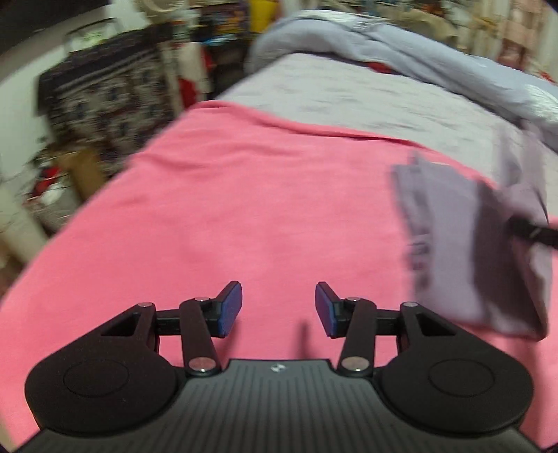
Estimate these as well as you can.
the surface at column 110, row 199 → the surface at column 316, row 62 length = 692 mm
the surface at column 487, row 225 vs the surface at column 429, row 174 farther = the surface at column 429, row 174
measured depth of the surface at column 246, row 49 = 1620 mm
